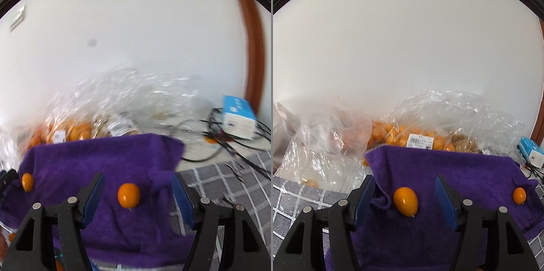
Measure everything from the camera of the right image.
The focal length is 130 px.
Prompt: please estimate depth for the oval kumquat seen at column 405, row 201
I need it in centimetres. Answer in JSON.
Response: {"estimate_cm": 15}

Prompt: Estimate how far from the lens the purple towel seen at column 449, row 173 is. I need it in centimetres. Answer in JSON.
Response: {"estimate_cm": 24}

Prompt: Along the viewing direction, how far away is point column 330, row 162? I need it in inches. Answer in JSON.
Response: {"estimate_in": 7}

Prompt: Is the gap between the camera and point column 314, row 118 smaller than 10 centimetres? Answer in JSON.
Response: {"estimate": false}

